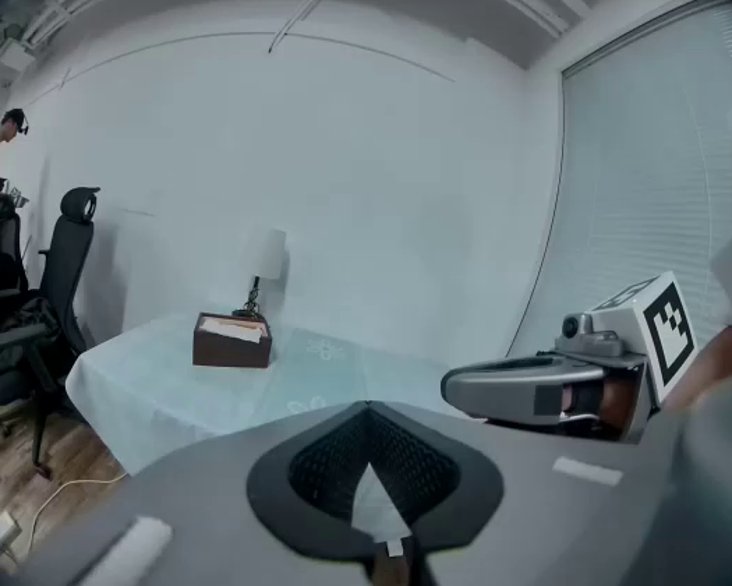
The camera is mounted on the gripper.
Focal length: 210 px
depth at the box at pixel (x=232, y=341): 46.0cm
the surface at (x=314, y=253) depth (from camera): 83.9cm
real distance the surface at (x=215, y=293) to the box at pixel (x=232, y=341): 49.6cm
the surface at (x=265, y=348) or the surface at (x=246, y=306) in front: The surface at (x=265, y=348)
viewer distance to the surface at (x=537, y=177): 85.8cm
